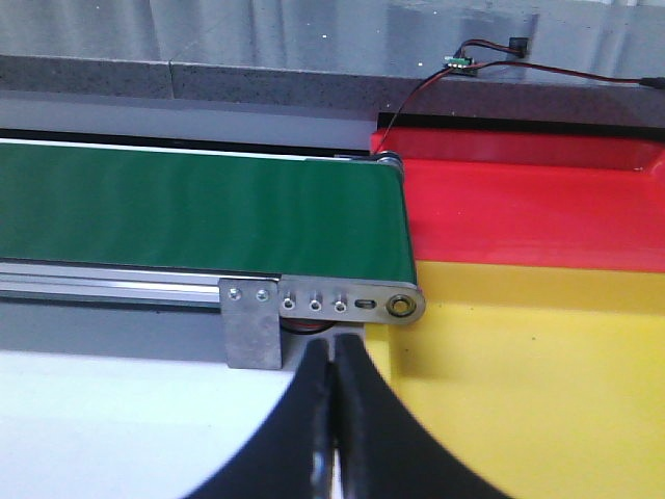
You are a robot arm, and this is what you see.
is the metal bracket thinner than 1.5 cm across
No
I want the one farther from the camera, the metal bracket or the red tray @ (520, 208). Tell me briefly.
The red tray, by depth.
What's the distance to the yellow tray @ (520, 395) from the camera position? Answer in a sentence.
That's 30.2 cm.
